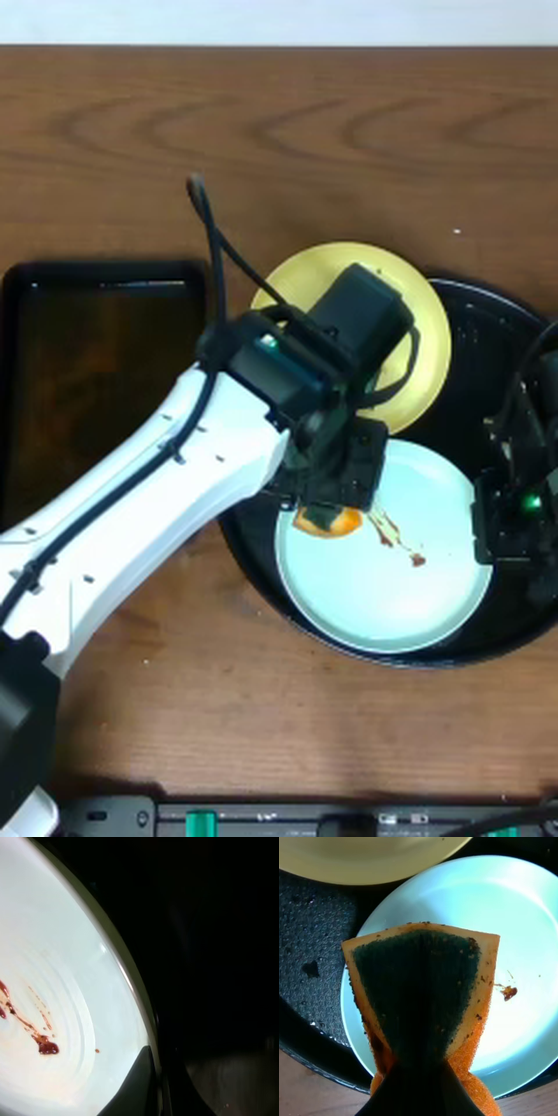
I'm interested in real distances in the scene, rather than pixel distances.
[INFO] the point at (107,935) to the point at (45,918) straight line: 25 millimetres
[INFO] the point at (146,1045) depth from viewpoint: 99 millimetres
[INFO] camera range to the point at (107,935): 86 millimetres
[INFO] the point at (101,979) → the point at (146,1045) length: 31 millimetres
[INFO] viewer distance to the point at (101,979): 95 millimetres
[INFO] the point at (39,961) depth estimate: 102 millimetres
